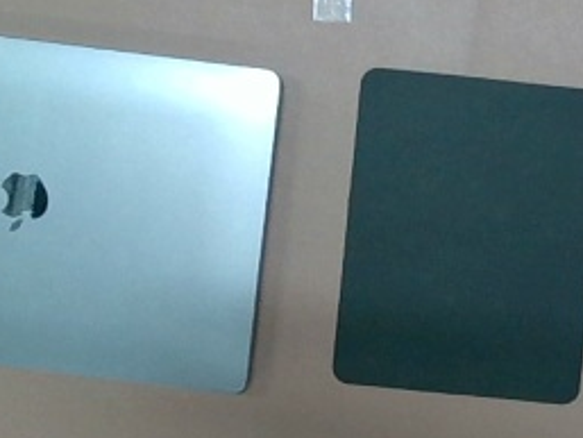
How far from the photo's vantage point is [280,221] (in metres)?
0.580

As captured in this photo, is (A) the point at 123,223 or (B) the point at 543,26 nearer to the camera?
(B) the point at 543,26

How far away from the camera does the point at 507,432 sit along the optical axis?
0.575 metres

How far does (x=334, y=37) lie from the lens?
1.847 feet

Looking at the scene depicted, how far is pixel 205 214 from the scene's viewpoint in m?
0.577

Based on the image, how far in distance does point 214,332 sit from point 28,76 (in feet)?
0.662

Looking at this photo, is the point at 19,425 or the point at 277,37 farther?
the point at 19,425

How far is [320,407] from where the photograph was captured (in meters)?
0.589

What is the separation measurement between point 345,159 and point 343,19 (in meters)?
0.091

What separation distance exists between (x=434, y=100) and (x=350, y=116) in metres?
0.055

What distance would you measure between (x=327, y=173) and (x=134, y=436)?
0.216 m

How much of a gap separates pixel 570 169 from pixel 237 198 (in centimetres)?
21.6

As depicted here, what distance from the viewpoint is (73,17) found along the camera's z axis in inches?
22.97

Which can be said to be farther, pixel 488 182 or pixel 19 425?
pixel 19 425

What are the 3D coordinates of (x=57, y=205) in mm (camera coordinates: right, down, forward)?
(-147, -10, 589)

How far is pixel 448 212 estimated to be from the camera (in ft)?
1.852

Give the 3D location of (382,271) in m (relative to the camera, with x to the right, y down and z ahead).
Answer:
(0.060, 0.034, 0.574)

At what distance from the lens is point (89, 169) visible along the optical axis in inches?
22.97

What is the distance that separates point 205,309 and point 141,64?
162mm

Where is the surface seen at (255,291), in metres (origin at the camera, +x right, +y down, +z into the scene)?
(-0.021, 0.046, 0.579)

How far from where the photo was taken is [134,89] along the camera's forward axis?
1.884 feet
